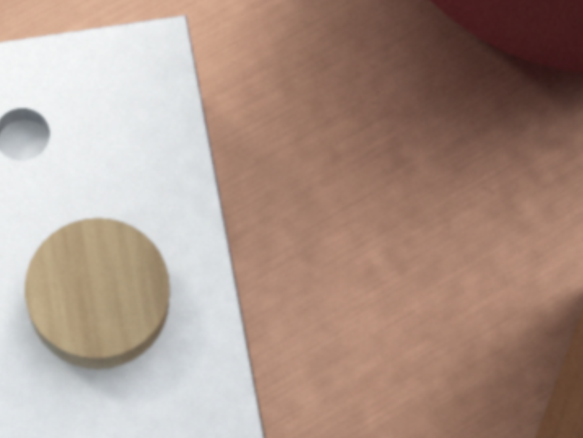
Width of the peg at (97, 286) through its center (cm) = 2
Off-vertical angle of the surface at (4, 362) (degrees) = 90
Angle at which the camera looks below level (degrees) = 71
